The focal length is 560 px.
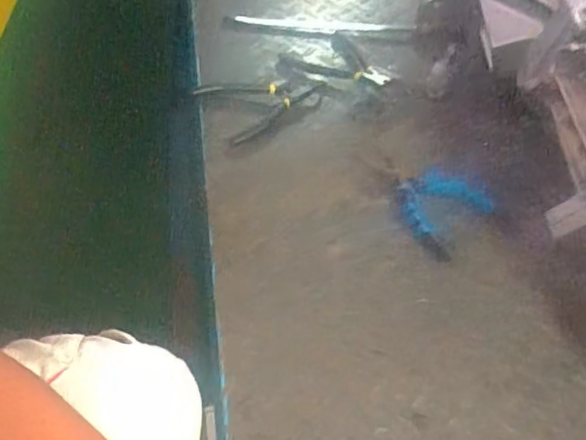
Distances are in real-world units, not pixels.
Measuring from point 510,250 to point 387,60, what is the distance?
0.292m

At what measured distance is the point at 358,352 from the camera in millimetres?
450

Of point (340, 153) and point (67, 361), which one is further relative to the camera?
point (340, 153)

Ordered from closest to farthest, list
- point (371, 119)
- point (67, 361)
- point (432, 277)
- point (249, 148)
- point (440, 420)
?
point (67, 361) < point (440, 420) < point (432, 277) < point (249, 148) < point (371, 119)

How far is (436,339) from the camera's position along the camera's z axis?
480 mm

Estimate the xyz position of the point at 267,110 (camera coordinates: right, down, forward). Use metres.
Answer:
(-0.031, -0.124, 0.634)

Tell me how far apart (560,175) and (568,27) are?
13.8 centimetres

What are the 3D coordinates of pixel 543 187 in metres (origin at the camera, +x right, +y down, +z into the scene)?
(0.245, -0.031, 0.596)

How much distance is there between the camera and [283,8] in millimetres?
775

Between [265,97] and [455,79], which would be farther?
[455,79]

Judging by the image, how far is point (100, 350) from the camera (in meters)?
0.369

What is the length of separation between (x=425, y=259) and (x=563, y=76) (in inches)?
9.12

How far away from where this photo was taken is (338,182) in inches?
22.68

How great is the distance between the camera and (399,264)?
51.7cm

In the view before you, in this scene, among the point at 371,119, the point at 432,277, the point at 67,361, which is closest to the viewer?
the point at 67,361

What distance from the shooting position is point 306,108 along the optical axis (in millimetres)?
650

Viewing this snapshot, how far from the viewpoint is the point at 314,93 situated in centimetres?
65.9

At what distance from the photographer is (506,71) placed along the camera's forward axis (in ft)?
2.132

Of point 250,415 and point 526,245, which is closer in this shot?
point 250,415

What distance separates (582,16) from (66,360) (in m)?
0.524

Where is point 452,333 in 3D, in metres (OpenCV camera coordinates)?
(0.130, 0.095, 0.486)

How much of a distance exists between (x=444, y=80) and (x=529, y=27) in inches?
5.02

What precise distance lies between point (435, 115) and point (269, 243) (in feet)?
0.945
